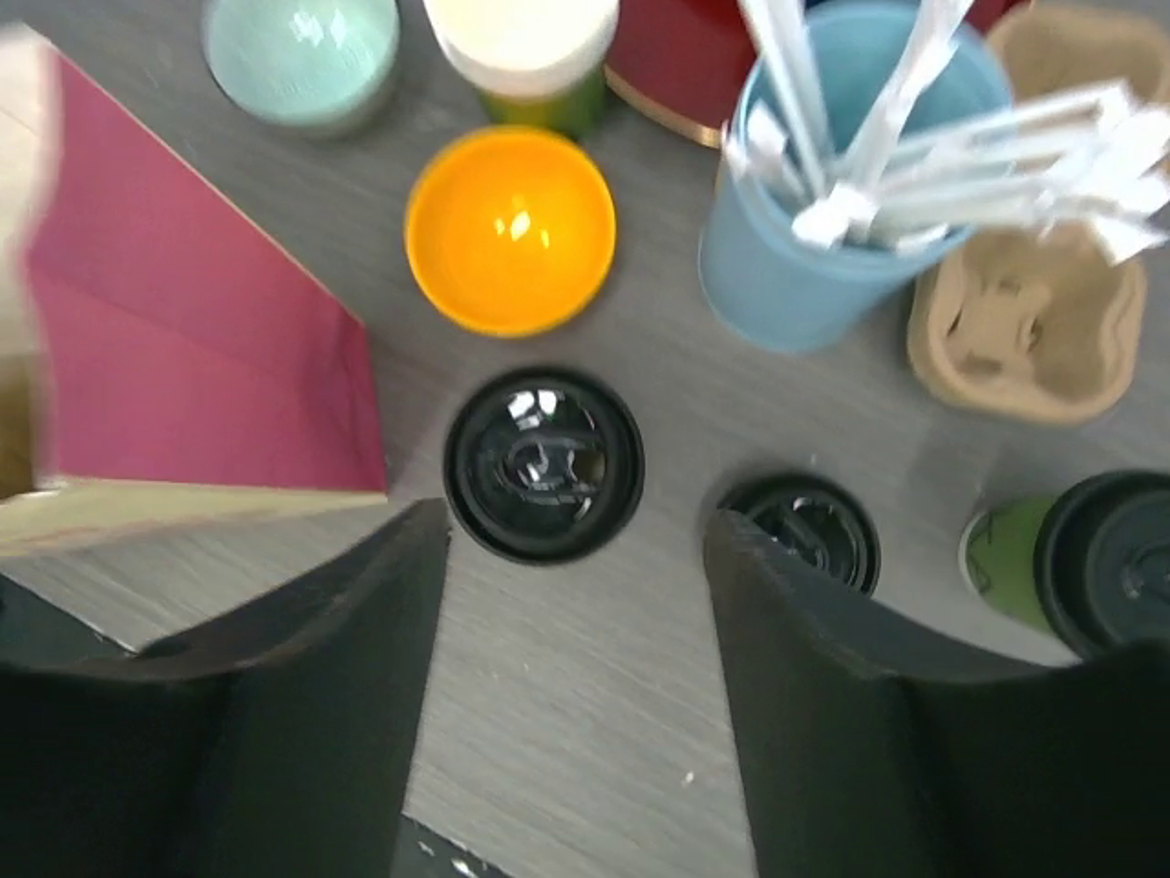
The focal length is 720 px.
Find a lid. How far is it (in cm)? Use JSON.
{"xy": [542, 461], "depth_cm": 30.4}
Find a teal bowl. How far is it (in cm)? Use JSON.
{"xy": [306, 64], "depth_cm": 43.9}
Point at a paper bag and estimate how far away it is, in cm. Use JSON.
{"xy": [189, 383], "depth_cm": 21.8}
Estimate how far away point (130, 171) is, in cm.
19.5
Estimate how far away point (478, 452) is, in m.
0.31
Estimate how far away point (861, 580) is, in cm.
36.7
